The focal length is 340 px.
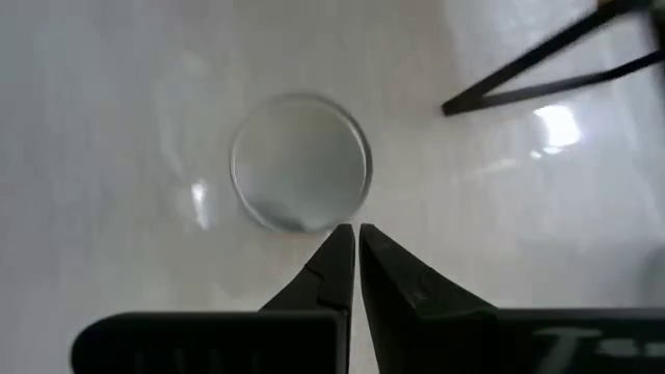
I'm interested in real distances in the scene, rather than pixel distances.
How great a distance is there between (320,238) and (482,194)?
151mm

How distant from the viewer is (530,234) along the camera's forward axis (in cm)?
30.8

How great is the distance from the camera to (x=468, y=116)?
308 millimetres

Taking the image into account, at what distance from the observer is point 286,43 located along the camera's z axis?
0.286 meters

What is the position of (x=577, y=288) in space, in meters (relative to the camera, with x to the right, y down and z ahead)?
(0.225, 0.093, 0.311)

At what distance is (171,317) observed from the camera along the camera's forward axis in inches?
1.41

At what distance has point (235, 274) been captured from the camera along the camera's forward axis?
26.3 centimetres

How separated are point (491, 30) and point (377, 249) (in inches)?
12.64

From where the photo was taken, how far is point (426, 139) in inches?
11.77

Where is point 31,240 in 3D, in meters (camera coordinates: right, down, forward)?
(-0.216, 0.038, 0.240)

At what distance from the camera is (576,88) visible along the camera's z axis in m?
0.331

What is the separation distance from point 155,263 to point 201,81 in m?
0.146

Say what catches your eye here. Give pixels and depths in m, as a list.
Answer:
- round lid (300, 161): 0.267 m

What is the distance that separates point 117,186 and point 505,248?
32.5 centimetres

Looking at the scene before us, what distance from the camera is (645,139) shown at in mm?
340

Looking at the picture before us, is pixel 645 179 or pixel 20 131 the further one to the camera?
pixel 645 179
